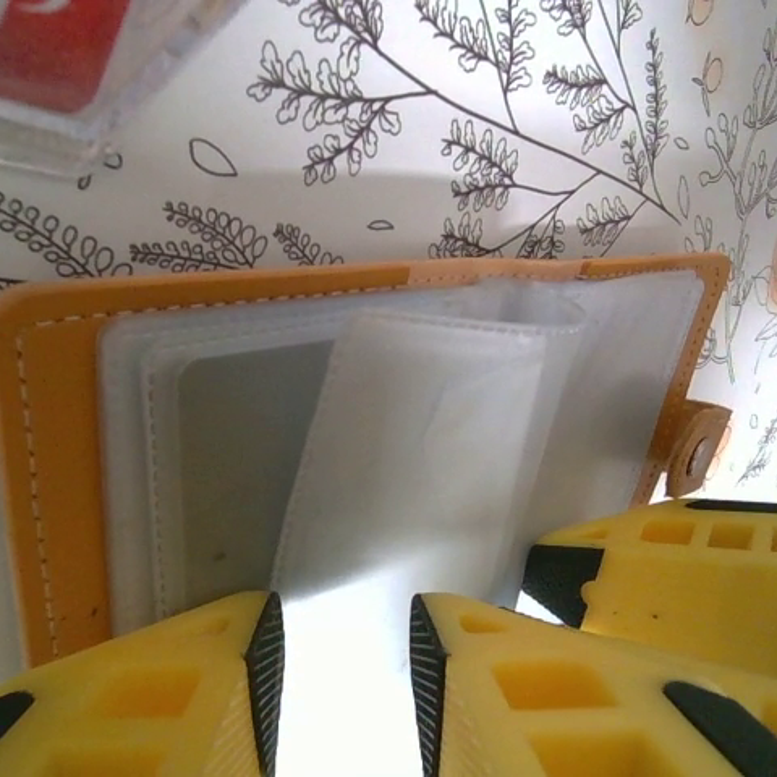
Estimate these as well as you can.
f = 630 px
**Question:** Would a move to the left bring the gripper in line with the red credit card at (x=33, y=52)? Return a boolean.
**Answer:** true

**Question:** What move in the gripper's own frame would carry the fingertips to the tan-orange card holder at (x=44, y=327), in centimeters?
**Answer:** left by 3 cm / up by 5 cm / back by 1 cm

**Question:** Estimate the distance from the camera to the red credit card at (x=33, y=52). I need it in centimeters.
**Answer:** 5 cm

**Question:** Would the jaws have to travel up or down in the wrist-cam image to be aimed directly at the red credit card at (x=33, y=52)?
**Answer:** up

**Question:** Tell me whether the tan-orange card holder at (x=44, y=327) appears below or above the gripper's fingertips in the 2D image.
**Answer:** above

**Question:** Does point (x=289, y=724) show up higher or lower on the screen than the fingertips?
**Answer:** lower

